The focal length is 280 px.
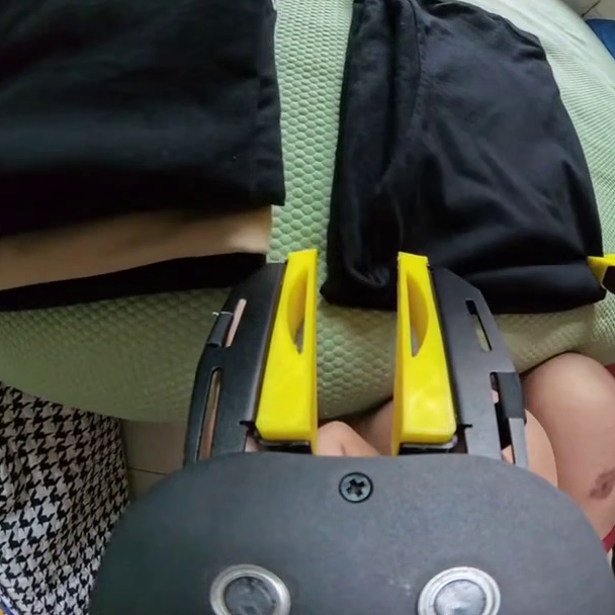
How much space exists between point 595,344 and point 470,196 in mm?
277

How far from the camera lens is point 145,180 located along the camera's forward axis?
11.6cm

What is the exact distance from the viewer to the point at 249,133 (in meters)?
0.138

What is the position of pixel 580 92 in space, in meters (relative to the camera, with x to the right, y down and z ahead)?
(0.546, -0.436, 0.286)

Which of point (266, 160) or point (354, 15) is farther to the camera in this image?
point (354, 15)

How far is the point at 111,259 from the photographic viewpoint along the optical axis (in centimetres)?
14.5

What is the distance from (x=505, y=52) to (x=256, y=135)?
42.7cm

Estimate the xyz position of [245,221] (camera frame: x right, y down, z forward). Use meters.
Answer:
(-0.038, -0.050, 0.164)

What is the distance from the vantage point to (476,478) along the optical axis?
1.89 inches

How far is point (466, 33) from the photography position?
9.25 inches

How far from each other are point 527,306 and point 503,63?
0.350 metres

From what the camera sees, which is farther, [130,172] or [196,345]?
[196,345]

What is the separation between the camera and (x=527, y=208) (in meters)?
0.217

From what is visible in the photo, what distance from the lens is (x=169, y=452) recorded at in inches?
28.00

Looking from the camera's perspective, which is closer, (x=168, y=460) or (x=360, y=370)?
(x=360, y=370)

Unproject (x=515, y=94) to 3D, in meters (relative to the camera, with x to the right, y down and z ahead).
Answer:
(0.260, -0.274, 0.232)

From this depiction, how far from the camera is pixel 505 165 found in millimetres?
226

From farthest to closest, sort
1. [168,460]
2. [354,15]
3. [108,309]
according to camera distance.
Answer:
[168,460], [354,15], [108,309]

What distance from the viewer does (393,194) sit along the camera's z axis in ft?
0.643

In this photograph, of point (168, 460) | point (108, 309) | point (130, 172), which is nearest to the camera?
point (130, 172)

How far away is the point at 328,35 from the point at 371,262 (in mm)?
257

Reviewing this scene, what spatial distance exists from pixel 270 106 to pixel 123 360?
212 mm

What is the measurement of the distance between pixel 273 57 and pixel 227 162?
101mm
